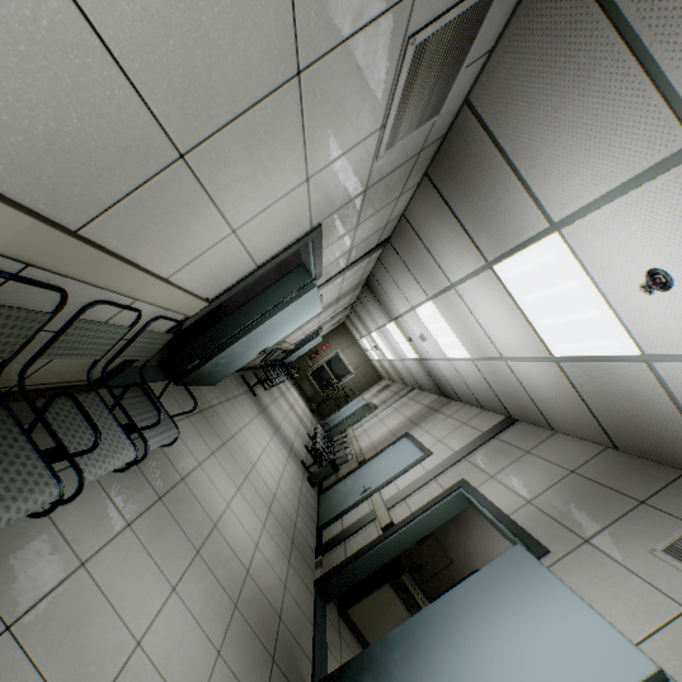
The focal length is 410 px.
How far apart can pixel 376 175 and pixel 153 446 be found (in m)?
2.35

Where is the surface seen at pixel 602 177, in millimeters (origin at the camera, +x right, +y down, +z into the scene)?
(1302, -811, 2161)

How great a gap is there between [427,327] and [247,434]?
10.9ft

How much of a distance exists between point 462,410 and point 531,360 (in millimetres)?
3332

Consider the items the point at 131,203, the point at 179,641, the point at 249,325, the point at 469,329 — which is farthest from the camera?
the point at 469,329

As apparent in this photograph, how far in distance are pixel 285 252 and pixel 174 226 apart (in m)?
1.33

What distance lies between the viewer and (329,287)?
6.26 meters

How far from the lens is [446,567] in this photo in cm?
539

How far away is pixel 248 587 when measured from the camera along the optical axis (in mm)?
3280

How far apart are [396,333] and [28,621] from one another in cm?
801

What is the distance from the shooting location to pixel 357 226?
393 cm

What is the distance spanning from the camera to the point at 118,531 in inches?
92.2

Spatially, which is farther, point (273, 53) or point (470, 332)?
point (470, 332)

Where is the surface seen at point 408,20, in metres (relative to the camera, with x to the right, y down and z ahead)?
(0.24, -1.17, 1.59)

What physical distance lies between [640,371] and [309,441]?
9.32m

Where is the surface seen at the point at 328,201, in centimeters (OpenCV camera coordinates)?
(-9, -92, 277)

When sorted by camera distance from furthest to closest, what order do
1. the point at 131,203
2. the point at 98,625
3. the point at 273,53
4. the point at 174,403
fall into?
1. the point at 174,403
2. the point at 98,625
3. the point at 131,203
4. the point at 273,53

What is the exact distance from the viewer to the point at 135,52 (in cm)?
97

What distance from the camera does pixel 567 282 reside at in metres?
2.90

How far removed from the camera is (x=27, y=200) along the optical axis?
112cm

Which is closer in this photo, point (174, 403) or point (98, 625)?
point (98, 625)

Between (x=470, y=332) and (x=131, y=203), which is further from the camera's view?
(x=470, y=332)

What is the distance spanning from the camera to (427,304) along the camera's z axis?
19.3 feet
